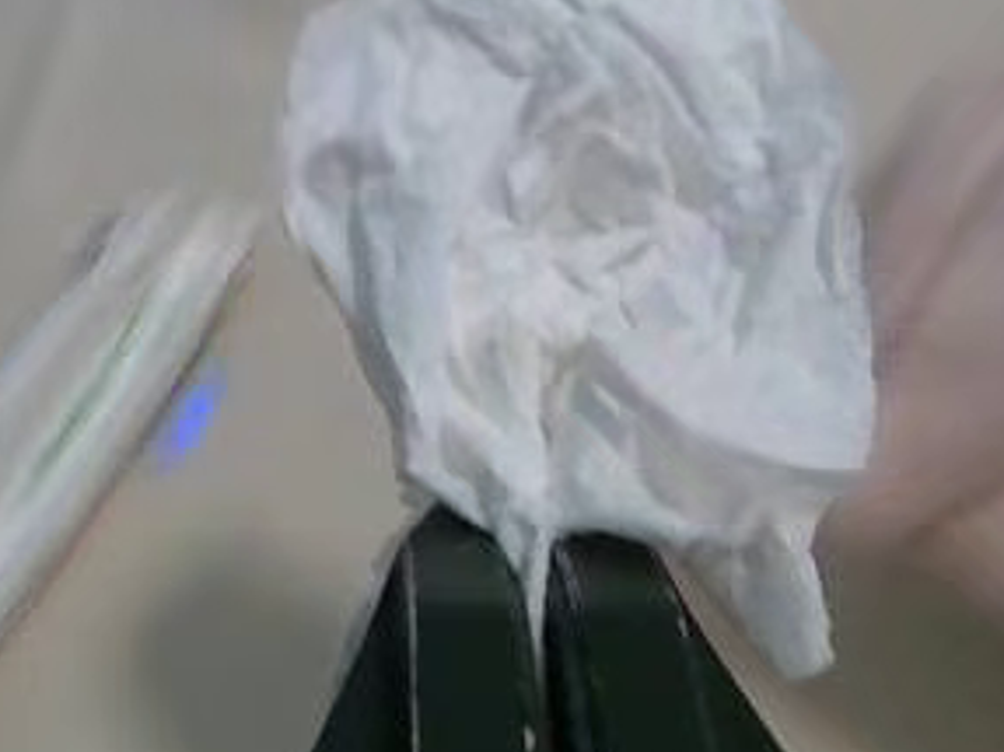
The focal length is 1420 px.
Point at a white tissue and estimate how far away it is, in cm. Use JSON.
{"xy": [571, 201], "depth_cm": 11.4}
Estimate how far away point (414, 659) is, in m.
0.081
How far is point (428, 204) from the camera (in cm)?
11.1
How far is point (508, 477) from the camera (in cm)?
9.9
